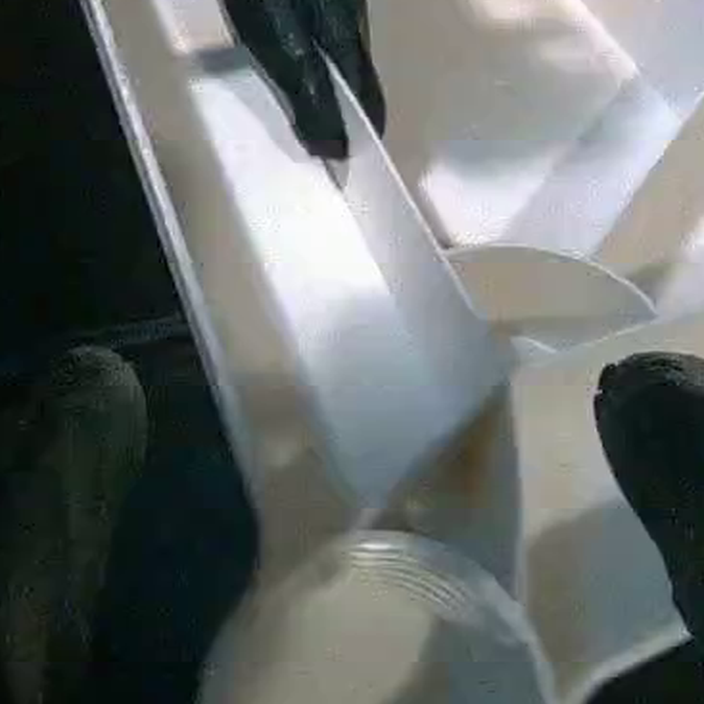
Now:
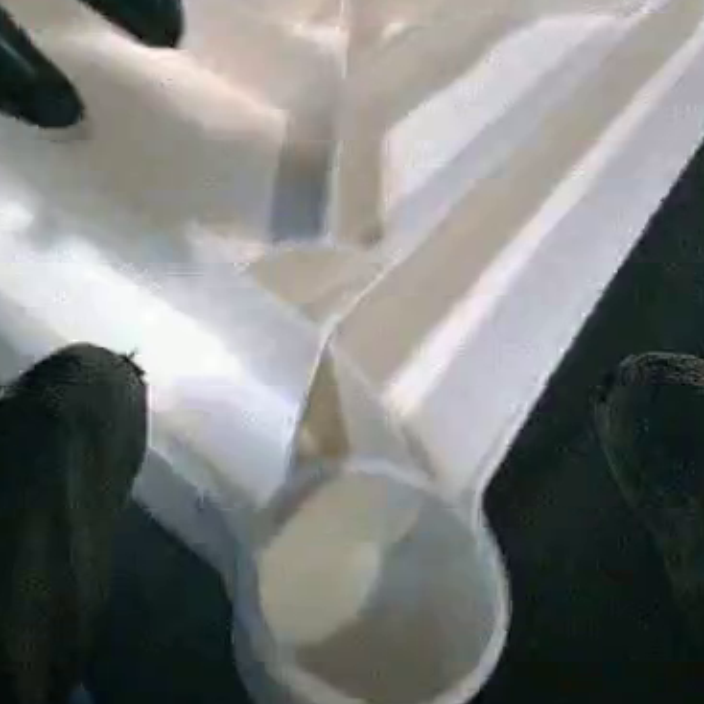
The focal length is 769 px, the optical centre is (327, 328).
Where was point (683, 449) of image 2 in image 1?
on the gripper
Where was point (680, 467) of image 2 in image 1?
on the gripper
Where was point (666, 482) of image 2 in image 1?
on the gripper
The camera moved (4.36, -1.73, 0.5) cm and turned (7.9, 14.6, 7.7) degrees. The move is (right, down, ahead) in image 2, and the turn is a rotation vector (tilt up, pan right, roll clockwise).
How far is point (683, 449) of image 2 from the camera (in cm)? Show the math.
Match in image 1: it moves with the camera, so can't triangulate
Estimated depth ~ 8.5 cm
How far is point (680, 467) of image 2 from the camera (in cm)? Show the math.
Match in image 1: it moves with the camera, so can't triangulate
Estimated depth ~ 8.6 cm
